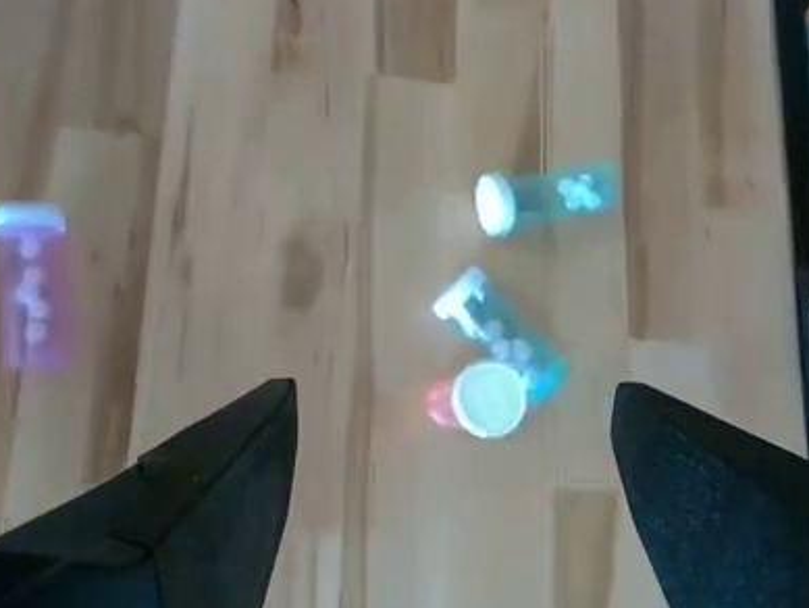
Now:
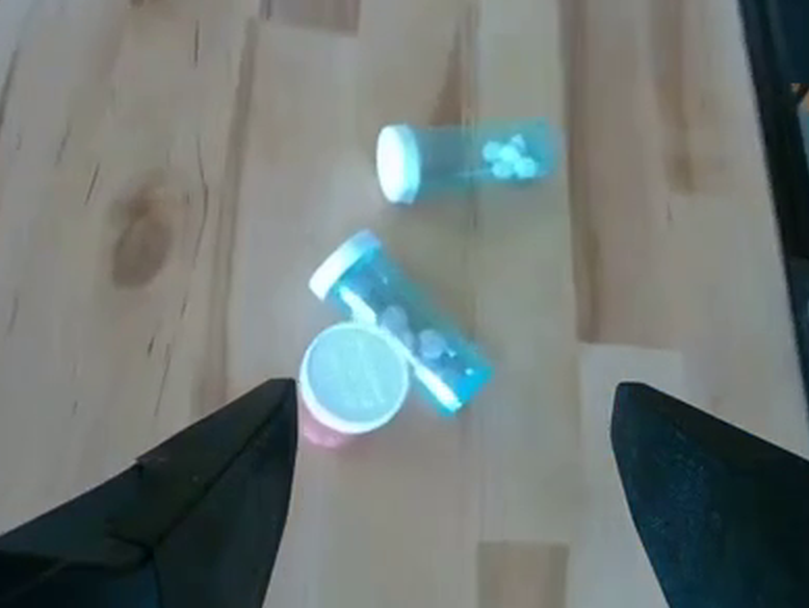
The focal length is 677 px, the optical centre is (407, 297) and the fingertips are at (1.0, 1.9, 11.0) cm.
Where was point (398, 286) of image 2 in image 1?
[495, 304]
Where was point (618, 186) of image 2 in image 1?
[664, 208]
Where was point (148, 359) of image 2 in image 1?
[316, 367]
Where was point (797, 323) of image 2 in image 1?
[799, 321]
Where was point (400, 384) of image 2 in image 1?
[502, 380]
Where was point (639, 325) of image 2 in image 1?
[676, 324]
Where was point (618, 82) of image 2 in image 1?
[668, 113]
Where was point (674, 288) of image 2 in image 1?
[705, 293]
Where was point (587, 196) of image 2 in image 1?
[638, 215]
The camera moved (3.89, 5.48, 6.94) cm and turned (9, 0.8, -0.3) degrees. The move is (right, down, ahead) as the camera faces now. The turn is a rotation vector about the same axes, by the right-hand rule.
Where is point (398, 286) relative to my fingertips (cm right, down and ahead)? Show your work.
Same point in image 1: (495, 304)
Lens distortion: small
Corrected for the turn = (495, 304) rotated by (-9, -0.8, 0.3) degrees = (486, 412)
Disparity in y = 412 − 286 = 126 px
Pixels from centre = 412 − 297 = 115 px
Depth = (focal length × move down − pixels from centre × move ahead) / disparity = (677 × 5.48 − 115 × 6.94) / 126 = (3709.96 − 798.1) / 126 = 2911.86 / 126 = 23.1 cm
Right of the camera = (x − centre x) × depth / focal length = (398 − 407) × 23.1 / 677 = -0.3 cm
Down from the camera = (y − centre y) × depth / focal length = (286 − 297) × 23.1 / 677 = -0.4 cm
Offset = (right, down, depth) − fingertips = (-0.3, -0.4, 23.1) − (1.0, 1.9, 11.0) = (-1.3, -2.3, 12.1) cm
Between the fingers? no
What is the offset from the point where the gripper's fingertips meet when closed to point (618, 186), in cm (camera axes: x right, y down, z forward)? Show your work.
Same point in image 1: (664, 208)
Lens distortion: small
Corrected for the turn = (664, 208) rotated by (-9, -0.8, 0.3) degrees = (651, 316)
Disparity in y = 316 − 186 = 130 px
Pixels from centre = 316 − 297 = 19 px
Depth = (focal length × move down − pixels from centre × move ahead) / disparity = (677 × 5.48 − 19 × 6.94) / 130 = (3709.96 − 131.86) / 130 = 3578.1 / 130 = 27.5 cm
Right of the camera = (x − centre x) × depth / focal length = (618 − 407) × 27.5 / 677 = 8.6 cm
Down from the camera = (y − centre y) × depth / focal length = (186 − 297) × 27.5 / 677 = -4.5 cm
Offset = (right, down, depth) − fingertips = (8.6, -4.5, 27.5) − (1.0, 1.9, 11.0) = (7.6, -6.4, 16.5) cm
Between the fingers? no
